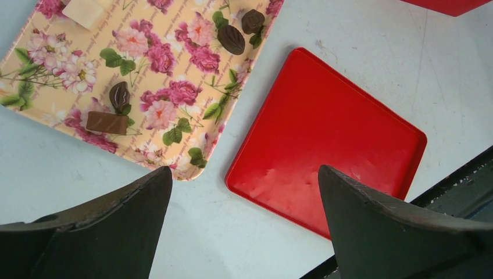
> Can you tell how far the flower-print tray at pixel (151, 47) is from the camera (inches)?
approx. 10.8 in
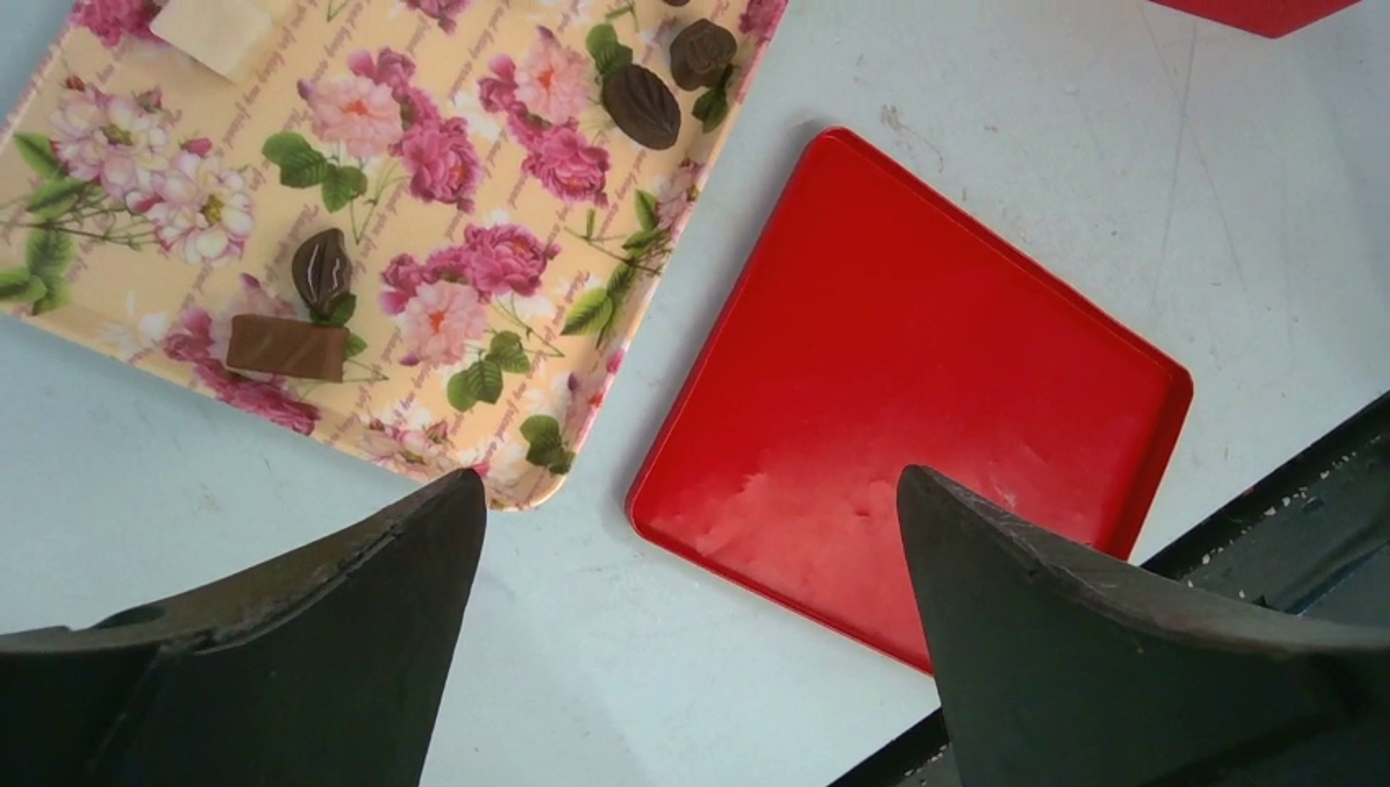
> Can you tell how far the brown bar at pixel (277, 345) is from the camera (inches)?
approx. 9.8 in
